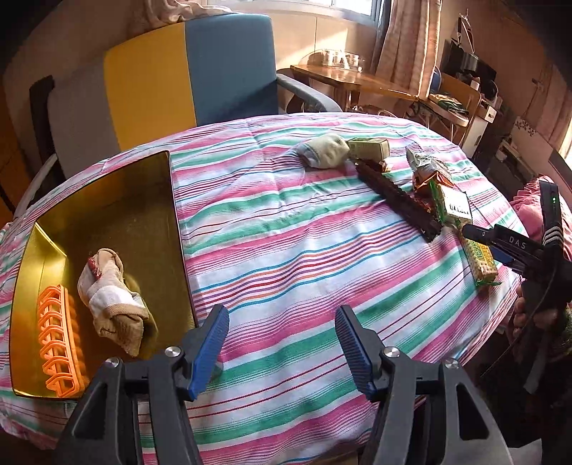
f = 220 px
[INFO] more remote of the dark brown packet @ 397,200 and the striped cloth @ 304,250: the dark brown packet
[INFO] distance from the gold tray @ 107,200 to the crumpled sock @ 111,297: 7.9 inches
[INFO] the crumpled sock @ 111,297 distance from viewpoint: 5.2 inches
[INFO] the gold tray @ 107,200 depth: 9.7 inches
[INFO] the point at 146,347 depth value: 6.2 inches
[INFO] the small box @ 368,148 / the dark brown packet @ 397,200 distance: 4.0 inches
[INFO] the point at 223,285 z-depth: 7.8 inches
[INFO] depth of the small box @ 368,148: 11.8 inches
